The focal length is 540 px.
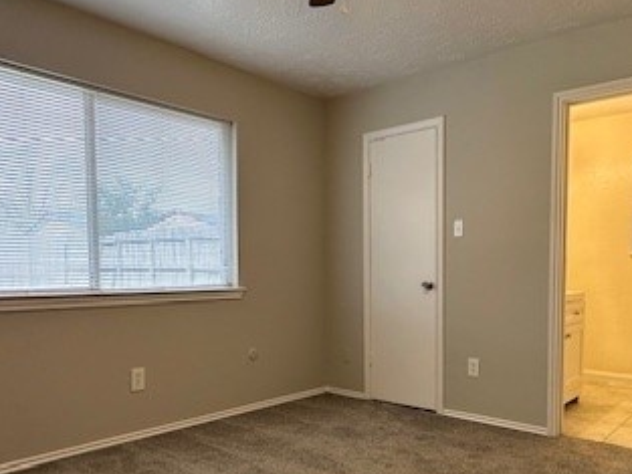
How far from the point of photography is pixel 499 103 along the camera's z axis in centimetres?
350

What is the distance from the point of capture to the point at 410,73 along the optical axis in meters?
3.99

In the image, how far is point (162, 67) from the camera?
12.0 ft

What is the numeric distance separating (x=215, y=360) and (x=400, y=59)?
7.95 ft

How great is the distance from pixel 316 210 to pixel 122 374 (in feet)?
6.61

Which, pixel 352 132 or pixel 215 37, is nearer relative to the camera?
pixel 215 37

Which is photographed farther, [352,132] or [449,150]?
[352,132]

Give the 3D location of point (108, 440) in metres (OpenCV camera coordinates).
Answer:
(-1.21, 1.23, 3.24)

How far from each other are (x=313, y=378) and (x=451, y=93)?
2499mm

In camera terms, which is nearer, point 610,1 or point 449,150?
point 610,1

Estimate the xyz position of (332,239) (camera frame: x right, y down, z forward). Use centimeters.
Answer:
(17, 4, 460)

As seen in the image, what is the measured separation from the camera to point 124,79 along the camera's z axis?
3.48 meters

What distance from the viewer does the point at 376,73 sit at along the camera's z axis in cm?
403

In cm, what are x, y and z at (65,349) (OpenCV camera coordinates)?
(-137, 65, 314)

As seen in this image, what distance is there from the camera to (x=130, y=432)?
3.34 meters

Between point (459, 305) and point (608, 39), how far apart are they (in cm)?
185

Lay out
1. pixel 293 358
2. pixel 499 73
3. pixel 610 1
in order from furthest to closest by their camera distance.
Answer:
pixel 293 358 → pixel 499 73 → pixel 610 1

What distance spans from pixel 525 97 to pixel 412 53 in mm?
790

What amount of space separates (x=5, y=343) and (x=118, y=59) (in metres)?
1.72

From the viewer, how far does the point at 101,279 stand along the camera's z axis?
337cm

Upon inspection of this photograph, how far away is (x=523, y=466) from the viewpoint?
2.59 m

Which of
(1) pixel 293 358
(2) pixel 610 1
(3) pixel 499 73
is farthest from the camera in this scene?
(1) pixel 293 358

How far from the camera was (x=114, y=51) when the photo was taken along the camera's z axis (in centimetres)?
345
